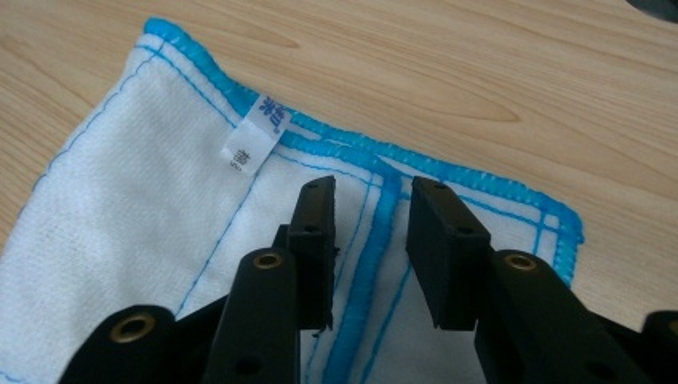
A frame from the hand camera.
**Question:** From where this photo was taken, how far away is pixel x=576, y=136?
**Answer:** 127 mm

**Question:** What's the distance to pixel x=159, y=247 from the camera position?
**Answer:** 98 mm

**Question:** Estimate depth: pixel x=558, y=239.
**Answer:** 110 mm

**Question:** camera to pixel x=341, y=167 distance pls
**Answer:** 118 mm

**Question:** camera distance: pixel x=414, y=293 less than pixel x=133, y=368?
**Answer:** no

